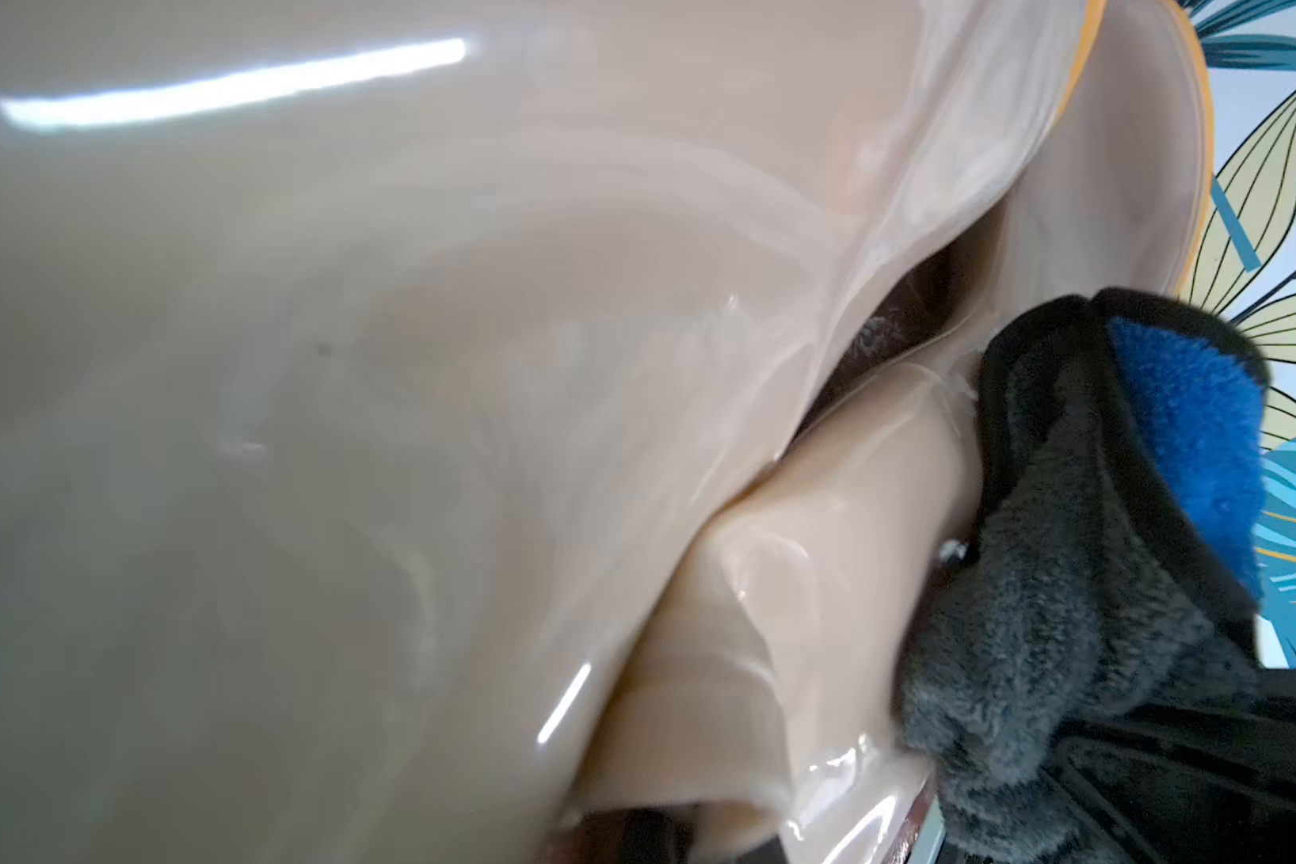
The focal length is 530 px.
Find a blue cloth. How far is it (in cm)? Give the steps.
Position in the image: (1198, 401)
Edges: (1156, 464), (1259, 426)
Span in the image = √((1259 − 1156)² + (464 − 426)²) = 110 px
Actual span ≈ 2.4 cm
Depth = focal length × actual span ÷ span in the image = 530 × 2.4 ÷ 110 = 11.6 cm
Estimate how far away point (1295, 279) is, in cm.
44.1
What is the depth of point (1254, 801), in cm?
11.6
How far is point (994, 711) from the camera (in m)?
0.119
